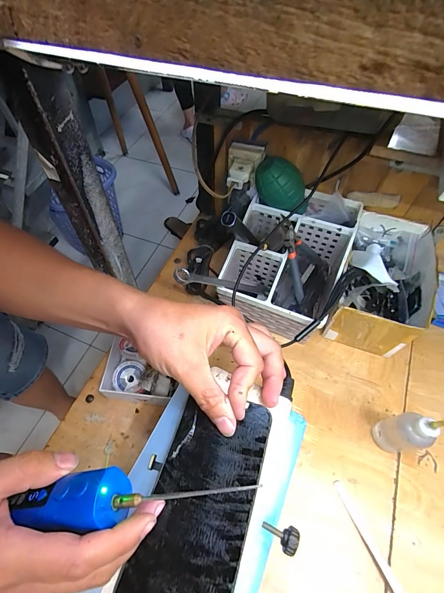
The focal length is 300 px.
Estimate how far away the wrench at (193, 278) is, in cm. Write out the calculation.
Opposite edges: (173, 274), (267, 294)
Real size parallel to the image plane ≈ 13.6 cm
Size in pixels = √((267 − 173)² + (294 − 274)²) = 96 px
Depth = focal length × real size ÷ size in pixels = 300 × 13.6 ÷ 96 = 42.5 cm
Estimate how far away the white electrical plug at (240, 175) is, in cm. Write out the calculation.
Opposite edges: (242, 163), (236, 189)
Real size parallel to the image plane ≈ 3.8 cm
Size in pixels = √((242 − 236)² + (189 − 163)²) = 27 px
Depth = focal length × real size ÷ size in pixels = 300 × 3.8 ÷ 27 = 42.2 cm
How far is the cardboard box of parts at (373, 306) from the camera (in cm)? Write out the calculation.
Opposite edges: (413, 222), (369, 353)
Real size parallel to the image plane ≈ 19.7 cm
Size in pixels = √((413 − 369)² + (353 − 222)²) = 138 px
Depth = focal length × real size ÷ size in pixels = 300 × 19.7 ÷ 138 = 42.8 cm
